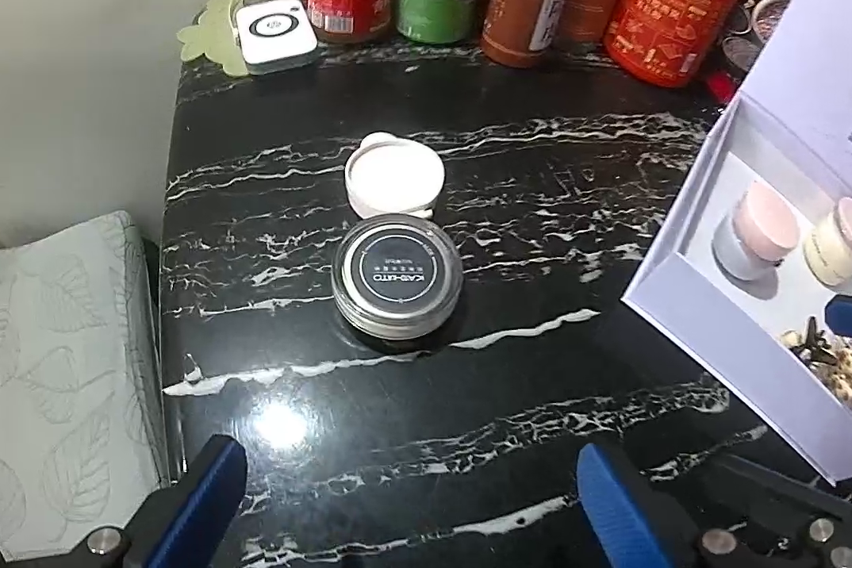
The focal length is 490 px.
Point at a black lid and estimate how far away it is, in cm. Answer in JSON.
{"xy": [396, 288], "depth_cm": 24.7}
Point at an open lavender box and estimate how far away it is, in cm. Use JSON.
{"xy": [692, 320], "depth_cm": 26.2}
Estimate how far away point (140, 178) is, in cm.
65.7
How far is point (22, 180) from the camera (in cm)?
59.6
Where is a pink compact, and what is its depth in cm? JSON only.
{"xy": [394, 182], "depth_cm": 28.3}
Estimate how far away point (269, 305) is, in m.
0.27
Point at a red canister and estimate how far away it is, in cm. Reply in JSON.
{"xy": [672, 6], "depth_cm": 32.5}
